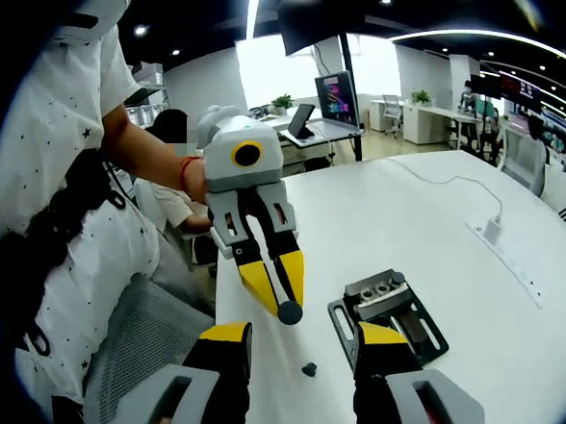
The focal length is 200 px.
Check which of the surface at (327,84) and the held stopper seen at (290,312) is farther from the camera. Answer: The surface at (327,84) is further.
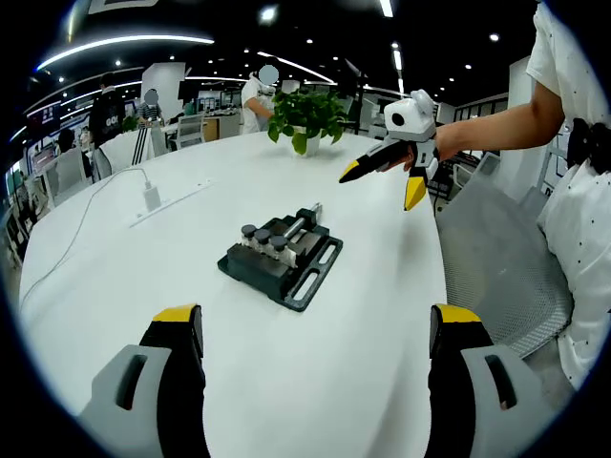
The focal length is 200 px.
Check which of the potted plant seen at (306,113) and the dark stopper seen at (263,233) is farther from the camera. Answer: The potted plant is further.
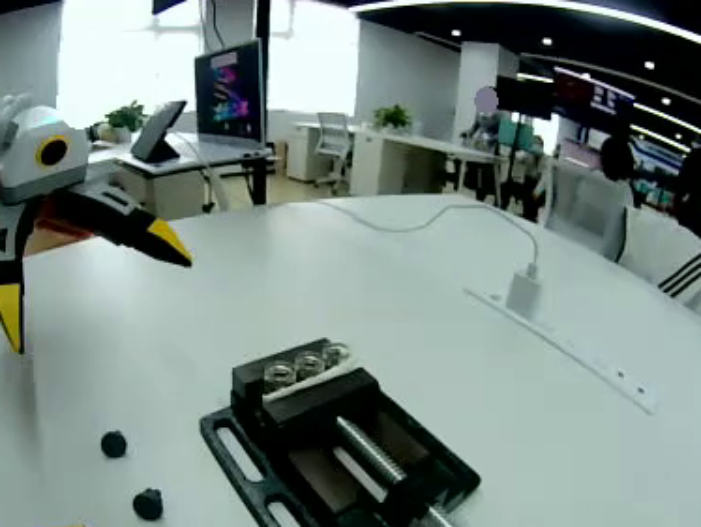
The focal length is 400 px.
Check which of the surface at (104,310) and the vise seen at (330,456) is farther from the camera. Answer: The surface at (104,310) is further.
